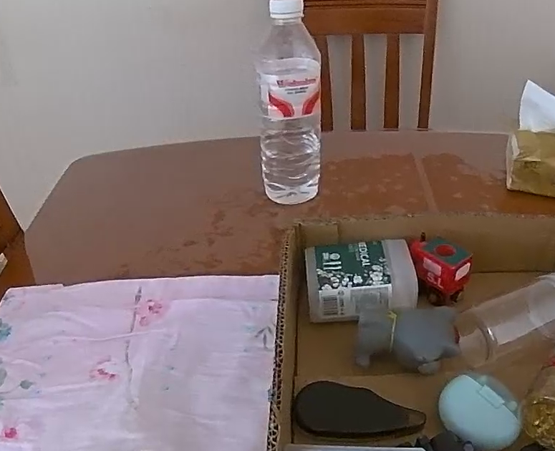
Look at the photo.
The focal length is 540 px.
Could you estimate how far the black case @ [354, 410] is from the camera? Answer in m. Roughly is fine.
0.33 meters.
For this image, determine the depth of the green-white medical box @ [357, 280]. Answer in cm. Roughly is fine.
39 centimeters.
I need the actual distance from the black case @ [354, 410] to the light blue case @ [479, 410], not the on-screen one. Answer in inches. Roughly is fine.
3 inches.
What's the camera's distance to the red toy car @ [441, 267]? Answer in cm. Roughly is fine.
39 centimeters.
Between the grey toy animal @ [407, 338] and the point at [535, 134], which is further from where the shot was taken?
The point at [535, 134].
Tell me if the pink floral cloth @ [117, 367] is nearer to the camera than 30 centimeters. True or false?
False.
